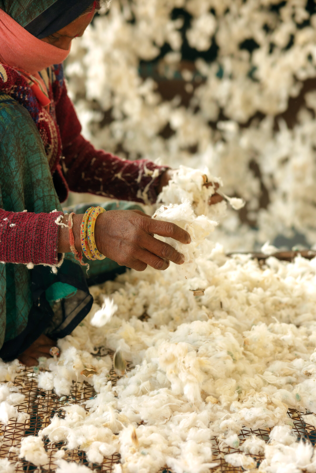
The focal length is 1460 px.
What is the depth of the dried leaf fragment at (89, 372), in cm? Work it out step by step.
Endpoints: (80, 372), (97, 373)
Real size ≈ 2.1 cm
Size in pixels = √((97 − 80)² + (373 − 372)²) = 17 px
Depth = focal length × real size ÷ size in pixels = 1460 × 2.1 ÷ 17 = 180.4 cm
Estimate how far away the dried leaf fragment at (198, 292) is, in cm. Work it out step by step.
Endpoints: (189, 291), (204, 289)
Real size ≈ 2.0 cm
Size in pixels = √((204 − 189)² + (291 − 289)²) = 15 px
Depth = focal length × real size ÷ size in pixels = 1460 × 2.0 ÷ 15 = 194.7 cm
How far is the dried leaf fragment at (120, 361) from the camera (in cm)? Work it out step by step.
Endpoints: (119, 349), (120, 376)
Real size ≈ 3.5 cm
Size in pixels = √((120 − 119)² + (376 − 349)²) = 27 px
Depth = focal length × real size ÷ size in pixels = 1460 × 3.5 ÷ 27 = 189.3 cm
